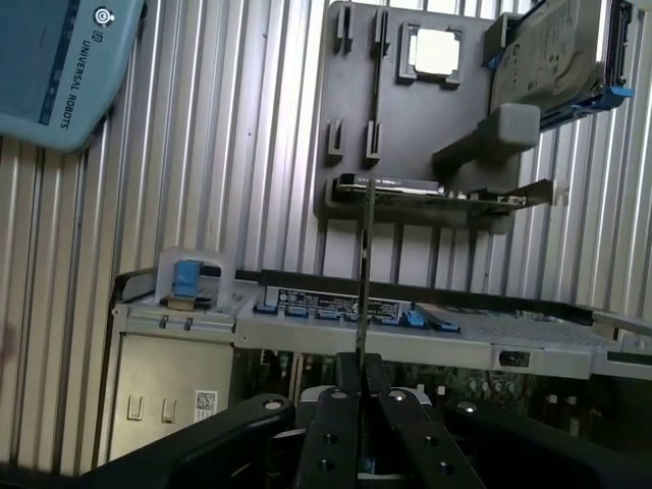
- What's the distance to the surface at [519, 229] from the camera position? I need it in centimeters.
- 42.4 cm, roughly.
- Estimate the distance between the camera and the surface at [504, 380]. I need it in centimeters.
- Close to 40.6 cm.
- Check whether the distance from the camera to the surface at [25, 138] is below 70 cm.
- yes
